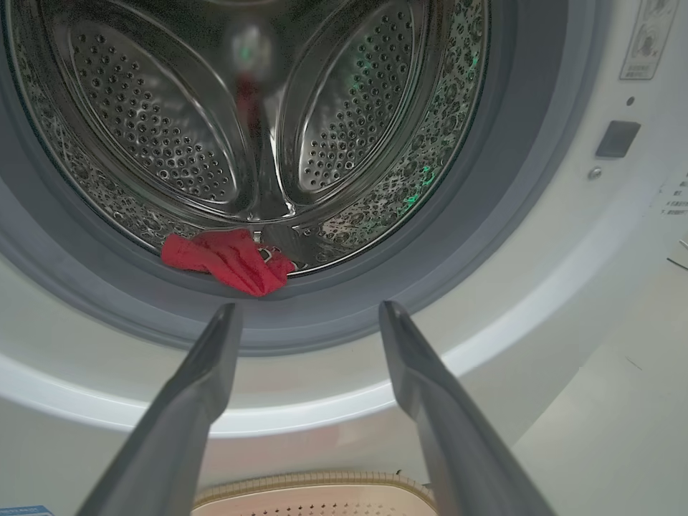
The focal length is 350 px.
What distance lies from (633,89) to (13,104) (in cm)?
30.8

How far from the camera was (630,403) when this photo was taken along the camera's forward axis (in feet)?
2.040

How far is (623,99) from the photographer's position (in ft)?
0.630

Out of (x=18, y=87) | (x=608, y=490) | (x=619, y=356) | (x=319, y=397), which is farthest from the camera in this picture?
(x=619, y=356)

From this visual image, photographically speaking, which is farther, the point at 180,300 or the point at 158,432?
the point at 180,300

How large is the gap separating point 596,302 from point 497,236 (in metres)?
0.109

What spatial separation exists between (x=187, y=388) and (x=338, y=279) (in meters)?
0.198

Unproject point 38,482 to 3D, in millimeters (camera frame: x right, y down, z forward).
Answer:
(-230, 171, 235)

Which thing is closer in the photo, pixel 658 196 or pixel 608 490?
pixel 658 196

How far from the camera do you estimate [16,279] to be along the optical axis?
0.532 ft

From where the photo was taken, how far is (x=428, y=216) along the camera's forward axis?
252 millimetres

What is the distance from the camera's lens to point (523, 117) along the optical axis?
19.5 cm

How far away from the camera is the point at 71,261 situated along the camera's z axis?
0.546ft

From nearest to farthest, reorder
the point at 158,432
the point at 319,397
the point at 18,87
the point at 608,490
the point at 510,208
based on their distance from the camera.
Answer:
the point at 158,432 < the point at 18,87 < the point at 510,208 < the point at 319,397 < the point at 608,490

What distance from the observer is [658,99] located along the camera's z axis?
19.6 cm

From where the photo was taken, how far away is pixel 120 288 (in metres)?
0.186

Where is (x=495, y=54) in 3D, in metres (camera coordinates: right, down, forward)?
(0.083, -0.111, 0.198)

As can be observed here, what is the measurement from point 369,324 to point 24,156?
0.217 meters

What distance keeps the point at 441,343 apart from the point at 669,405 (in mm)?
618

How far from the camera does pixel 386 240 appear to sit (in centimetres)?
27.5

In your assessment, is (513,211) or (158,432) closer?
(158,432)

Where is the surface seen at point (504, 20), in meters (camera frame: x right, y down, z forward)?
(0.083, -0.124, 0.186)

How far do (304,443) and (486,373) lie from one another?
156 mm
